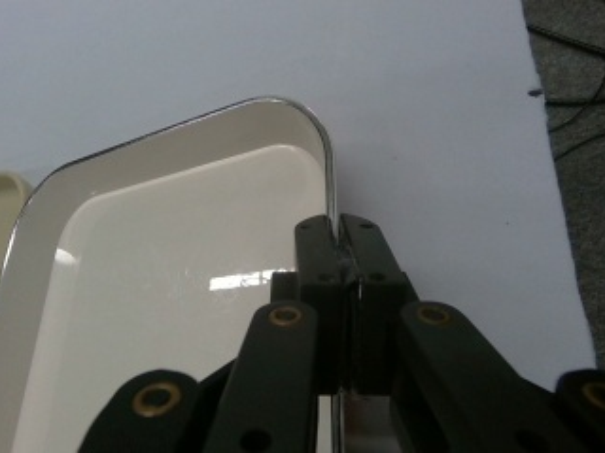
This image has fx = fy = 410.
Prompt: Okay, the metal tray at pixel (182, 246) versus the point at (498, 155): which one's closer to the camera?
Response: The point at (498, 155).

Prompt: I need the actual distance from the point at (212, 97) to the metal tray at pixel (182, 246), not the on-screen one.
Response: 7.0 centimetres.

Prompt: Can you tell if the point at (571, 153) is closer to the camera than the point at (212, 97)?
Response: No.

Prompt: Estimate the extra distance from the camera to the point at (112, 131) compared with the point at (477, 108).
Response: 7.4 centimetres.

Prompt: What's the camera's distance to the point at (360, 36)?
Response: 16.2 centimetres.

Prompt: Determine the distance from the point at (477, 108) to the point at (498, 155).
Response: 1.8 centimetres.

